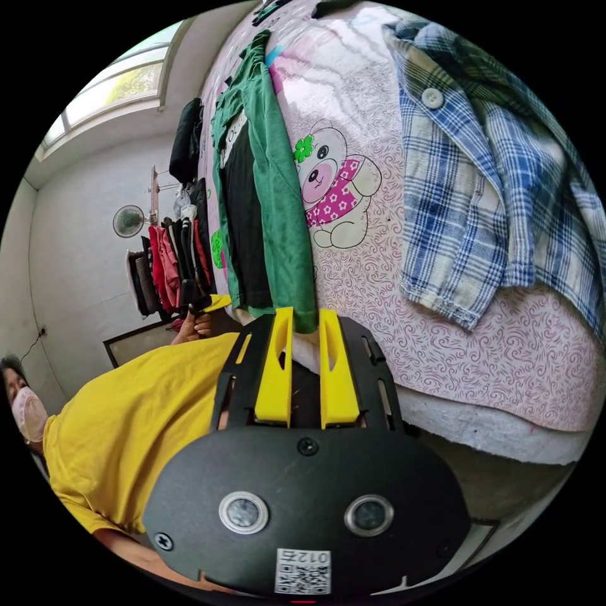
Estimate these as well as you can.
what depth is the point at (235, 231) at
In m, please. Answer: approx. 0.376 meters
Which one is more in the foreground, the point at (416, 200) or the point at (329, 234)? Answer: the point at (416, 200)
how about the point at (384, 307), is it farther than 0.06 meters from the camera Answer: yes
